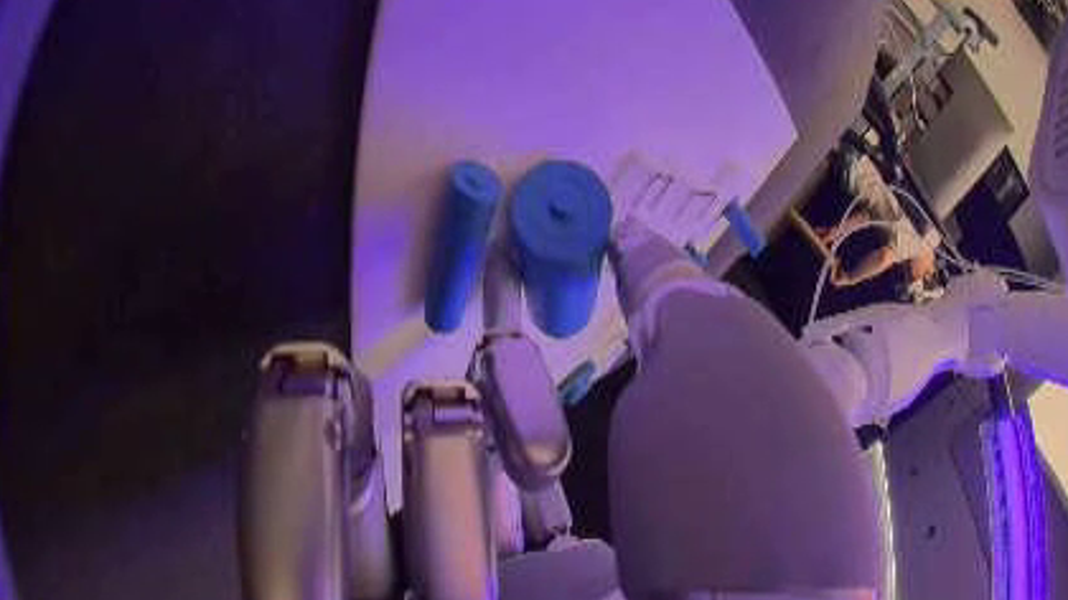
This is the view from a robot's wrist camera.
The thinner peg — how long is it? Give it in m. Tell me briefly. Probably 0.051 metres.
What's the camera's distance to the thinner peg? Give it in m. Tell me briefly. About 0.092 metres from the camera.
